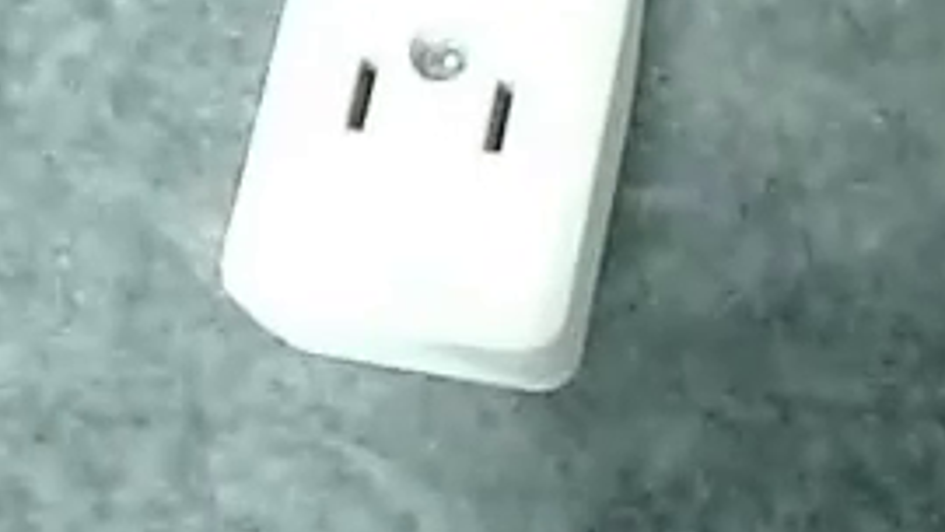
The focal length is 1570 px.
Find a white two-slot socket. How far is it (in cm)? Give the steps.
Position in the image: (439, 138)
Edge pixels: (282, 21), (631, 96)
Size in the image = √((631 - 282)² + (96 - 21)²) = 357 px
Physical size ≈ 3.1 cm
Depth = focal length · physical size / size in the image = 1570 · 3.1 / 357 = 13.6 cm
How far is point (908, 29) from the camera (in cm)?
15.5
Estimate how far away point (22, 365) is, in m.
0.157
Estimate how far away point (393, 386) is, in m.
0.155
